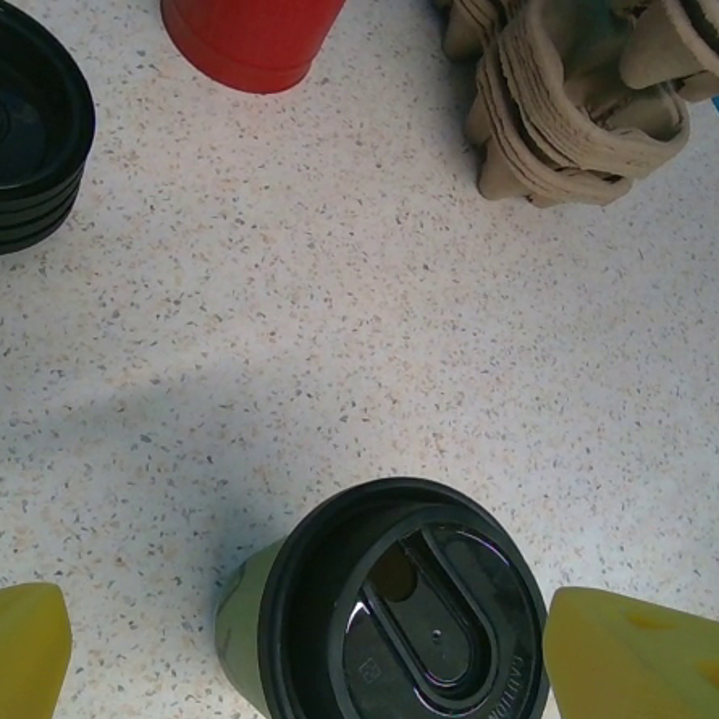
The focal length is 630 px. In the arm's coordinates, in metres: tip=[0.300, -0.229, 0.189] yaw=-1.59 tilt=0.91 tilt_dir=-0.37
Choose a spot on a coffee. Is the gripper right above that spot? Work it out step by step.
Coffee: at (403, 632)
Where the gripper would land: (122, 618)
Offset right in the picture ≈ 0.054 m
Offset up in the picture ≈ -0.003 m
Picture right, in the arm's axes = (cos(yaw), sin(yaw)) = (cos(-1.59), sin(-1.59)) = (-0.019, -1.000)
Picture up, in the arm's axes = (-sin(yaw), cos(yaw)) = (1.000, -0.019)
Move = offset right * picture right + offset up * picture up = 0.054 * (-0.019, -1.000) + (-0.003) * (1.000, -0.019) = (-0.004, -0.054) m
Goal = tip + move = (0.300, -0.229) + (-0.004, -0.054) = (0.296, -0.283) m
Length of the move = sqrt((-0.004)^2 + (-0.054)^2) = 0.054 m
Lined up (within 0.02 m)? 0.054 >= 0.02, so no
